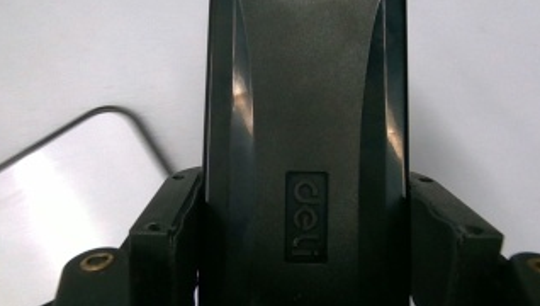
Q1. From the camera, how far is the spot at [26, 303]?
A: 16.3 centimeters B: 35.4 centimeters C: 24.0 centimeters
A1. A

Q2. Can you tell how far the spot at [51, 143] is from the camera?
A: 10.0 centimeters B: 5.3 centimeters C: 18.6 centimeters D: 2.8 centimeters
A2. C

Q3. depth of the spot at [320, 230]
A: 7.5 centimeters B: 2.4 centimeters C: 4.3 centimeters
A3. A

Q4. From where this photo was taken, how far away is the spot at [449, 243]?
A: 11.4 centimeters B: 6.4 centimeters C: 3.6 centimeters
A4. B

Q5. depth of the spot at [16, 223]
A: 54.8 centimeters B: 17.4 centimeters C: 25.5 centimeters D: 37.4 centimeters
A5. B

